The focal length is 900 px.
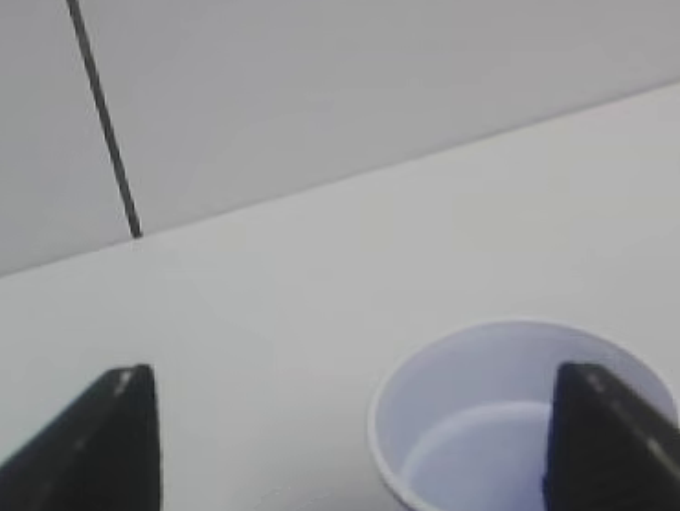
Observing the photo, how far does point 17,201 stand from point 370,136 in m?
0.18

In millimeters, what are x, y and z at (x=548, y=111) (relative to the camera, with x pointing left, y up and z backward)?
(-121, 84, -521)

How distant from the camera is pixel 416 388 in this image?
241mm

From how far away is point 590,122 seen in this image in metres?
0.52

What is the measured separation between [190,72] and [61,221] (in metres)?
0.10

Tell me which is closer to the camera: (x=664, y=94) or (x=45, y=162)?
(x=45, y=162)

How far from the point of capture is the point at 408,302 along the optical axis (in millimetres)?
396

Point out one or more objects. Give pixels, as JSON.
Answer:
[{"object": "cup", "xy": [500, 491]}]

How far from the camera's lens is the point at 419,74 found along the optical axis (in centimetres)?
47.6

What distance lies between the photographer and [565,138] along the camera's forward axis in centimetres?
50.2

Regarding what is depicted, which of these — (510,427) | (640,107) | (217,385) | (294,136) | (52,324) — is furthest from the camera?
(640,107)

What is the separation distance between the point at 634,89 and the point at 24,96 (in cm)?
34.7

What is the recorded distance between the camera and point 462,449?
24.2cm

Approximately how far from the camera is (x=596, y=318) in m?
0.37

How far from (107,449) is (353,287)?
0.31 meters

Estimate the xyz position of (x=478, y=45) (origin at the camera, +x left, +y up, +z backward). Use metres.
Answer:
(-0.075, 0.113, -0.480)

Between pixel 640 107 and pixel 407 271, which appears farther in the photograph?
pixel 640 107

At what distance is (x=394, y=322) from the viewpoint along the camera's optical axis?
1.266 feet
